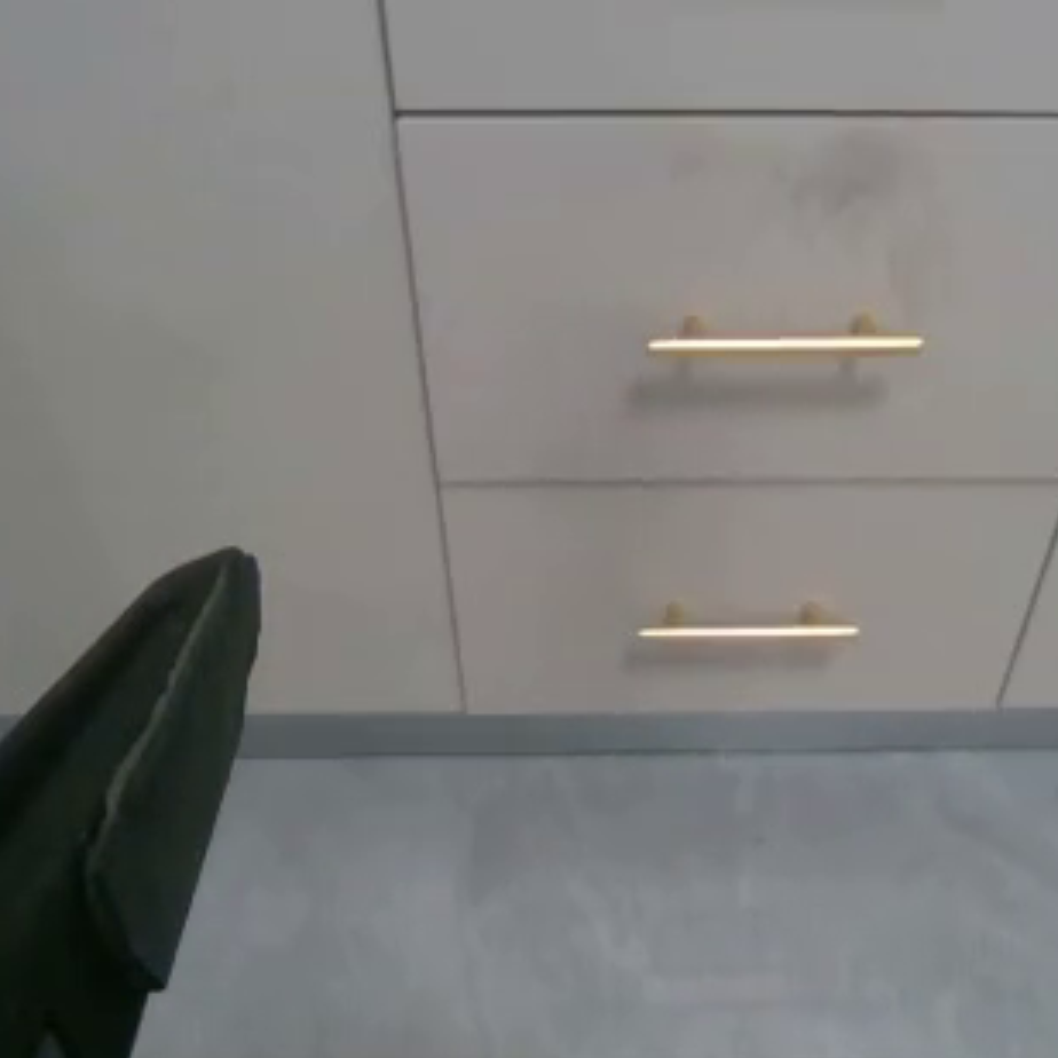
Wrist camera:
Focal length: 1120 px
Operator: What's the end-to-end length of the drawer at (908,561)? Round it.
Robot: 39 cm
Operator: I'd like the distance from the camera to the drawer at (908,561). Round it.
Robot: 73 cm
